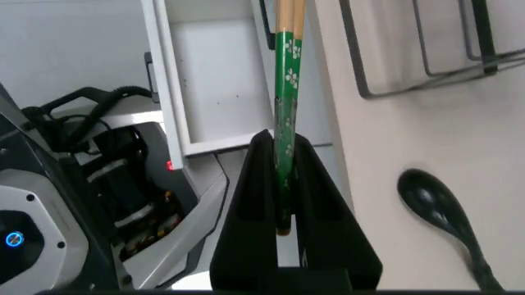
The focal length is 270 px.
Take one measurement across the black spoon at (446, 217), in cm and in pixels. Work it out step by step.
Physical size ~ 12.6 cm
Edge pixels: (405, 171), (490, 268)
Size in pixels = sqrt((490 - 405)**2 + (268 - 171)**2) = 129 px
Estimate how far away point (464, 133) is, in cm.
27.3
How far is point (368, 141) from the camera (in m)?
0.246
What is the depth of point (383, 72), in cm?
24.8
